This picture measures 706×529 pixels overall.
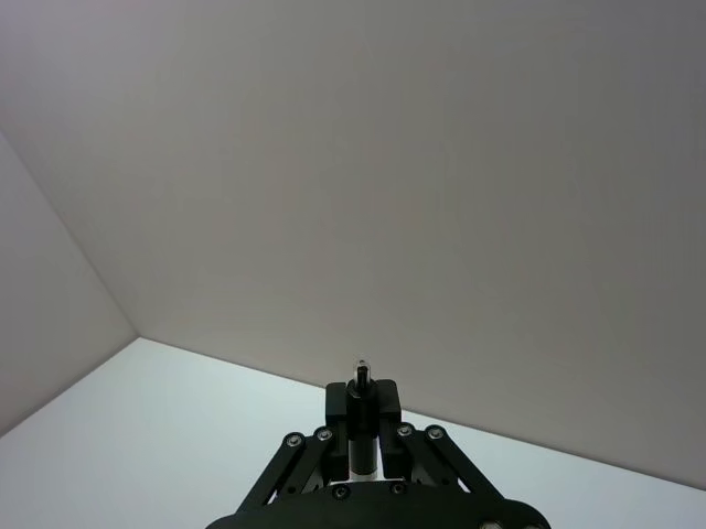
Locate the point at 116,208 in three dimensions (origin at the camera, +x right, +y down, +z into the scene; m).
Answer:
(-0.341, -0.082, 0.628)

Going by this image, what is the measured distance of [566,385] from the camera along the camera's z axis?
1.103 feet

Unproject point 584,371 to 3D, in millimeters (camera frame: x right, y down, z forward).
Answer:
(173, 80, 320)

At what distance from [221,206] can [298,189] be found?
12.5 cm

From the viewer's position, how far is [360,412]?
0.154 m

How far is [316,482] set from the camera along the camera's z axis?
0.134 metres

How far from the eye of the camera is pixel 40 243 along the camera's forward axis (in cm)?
68.8

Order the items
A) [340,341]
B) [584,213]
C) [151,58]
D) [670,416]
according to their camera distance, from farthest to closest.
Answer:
[340,341] → [151,58] → [670,416] → [584,213]

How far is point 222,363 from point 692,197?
0.589 metres

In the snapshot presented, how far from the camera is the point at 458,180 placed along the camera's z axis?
0.961ft

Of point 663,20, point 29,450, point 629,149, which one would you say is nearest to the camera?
point 663,20

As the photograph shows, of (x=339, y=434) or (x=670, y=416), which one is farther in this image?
(x=670, y=416)

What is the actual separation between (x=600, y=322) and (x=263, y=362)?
454 millimetres

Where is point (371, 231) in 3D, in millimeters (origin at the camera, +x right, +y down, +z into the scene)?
(17, -28, 367)

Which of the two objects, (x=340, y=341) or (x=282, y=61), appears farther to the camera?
(x=340, y=341)

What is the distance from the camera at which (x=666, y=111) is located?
0.208 m

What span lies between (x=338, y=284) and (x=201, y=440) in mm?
271

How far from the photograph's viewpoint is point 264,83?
0.343m

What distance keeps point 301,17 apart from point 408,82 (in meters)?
0.089

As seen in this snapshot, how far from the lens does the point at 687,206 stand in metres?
0.224

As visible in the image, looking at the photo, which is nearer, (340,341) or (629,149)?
(629,149)

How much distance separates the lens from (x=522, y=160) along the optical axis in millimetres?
261

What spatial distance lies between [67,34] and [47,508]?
53.8cm
